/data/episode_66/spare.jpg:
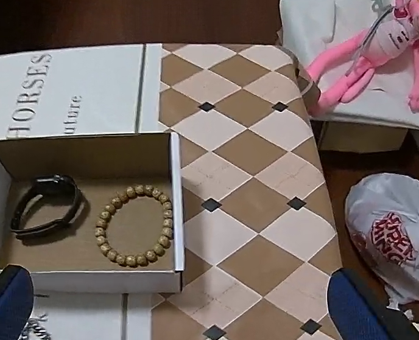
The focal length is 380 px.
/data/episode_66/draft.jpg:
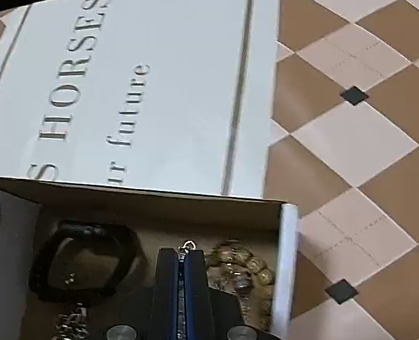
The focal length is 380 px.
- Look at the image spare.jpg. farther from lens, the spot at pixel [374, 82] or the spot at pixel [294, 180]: the spot at pixel [374, 82]
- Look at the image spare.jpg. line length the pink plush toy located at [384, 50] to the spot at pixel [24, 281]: 88.1 centimetres
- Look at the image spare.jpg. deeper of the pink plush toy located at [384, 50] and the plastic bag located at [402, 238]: the pink plush toy
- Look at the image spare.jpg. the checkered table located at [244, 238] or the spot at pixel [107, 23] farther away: the spot at pixel [107, 23]
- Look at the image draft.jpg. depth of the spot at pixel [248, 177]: 22.7 centimetres
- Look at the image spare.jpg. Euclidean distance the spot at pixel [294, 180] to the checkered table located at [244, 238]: 8.3 centimetres
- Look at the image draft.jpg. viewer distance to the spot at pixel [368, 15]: 24.2 centimetres
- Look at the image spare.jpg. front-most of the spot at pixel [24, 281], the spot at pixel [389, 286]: the spot at pixel [24, 281]
